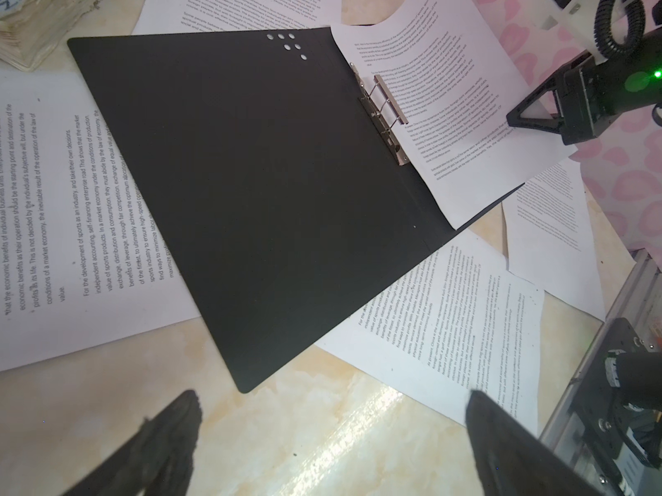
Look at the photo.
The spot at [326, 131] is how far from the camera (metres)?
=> 0.314 metres
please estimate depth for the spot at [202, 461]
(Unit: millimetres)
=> 186 millimetres
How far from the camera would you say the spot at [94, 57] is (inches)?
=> 9.4 inches
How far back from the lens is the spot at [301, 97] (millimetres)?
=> 316 millimetres
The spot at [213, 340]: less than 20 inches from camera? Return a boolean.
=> true
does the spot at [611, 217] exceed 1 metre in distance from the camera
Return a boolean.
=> false
